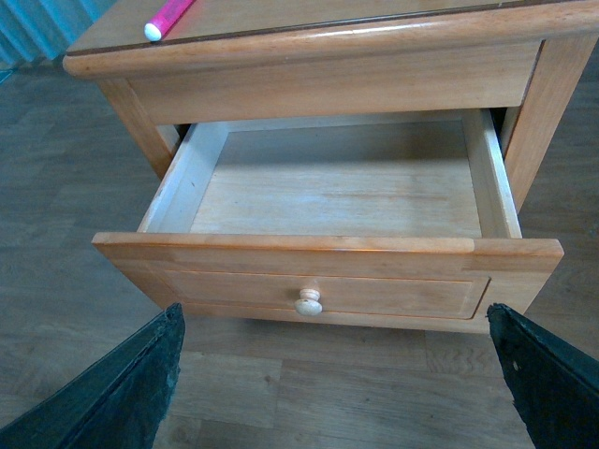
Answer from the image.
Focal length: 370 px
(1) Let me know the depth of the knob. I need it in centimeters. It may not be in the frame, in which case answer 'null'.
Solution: The range from the camera to the knob is 31.9cm.
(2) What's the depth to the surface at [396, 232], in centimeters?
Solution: The estimated depth of the surface at [396, 232] from the camera is 40.4cm.
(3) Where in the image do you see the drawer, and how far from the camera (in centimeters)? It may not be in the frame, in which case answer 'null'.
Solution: [280, 244], 28.2cm
